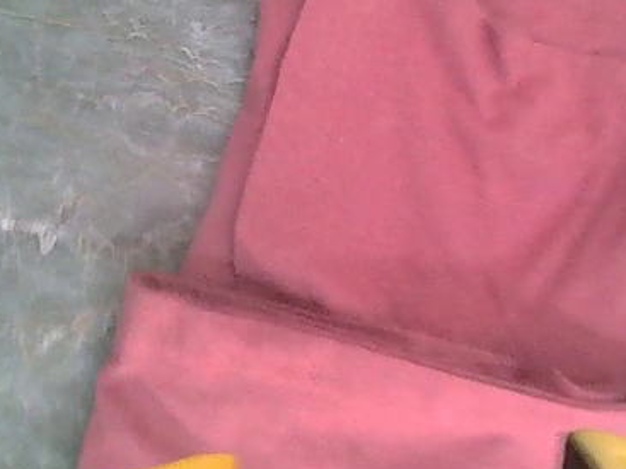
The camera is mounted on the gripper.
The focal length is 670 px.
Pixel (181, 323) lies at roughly 21.8 centimeters from the camera.
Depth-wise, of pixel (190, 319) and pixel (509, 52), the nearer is pixel (190, 319).
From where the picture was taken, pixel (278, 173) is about 22.1 centimeters away.
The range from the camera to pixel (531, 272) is 24.7 centimeters.
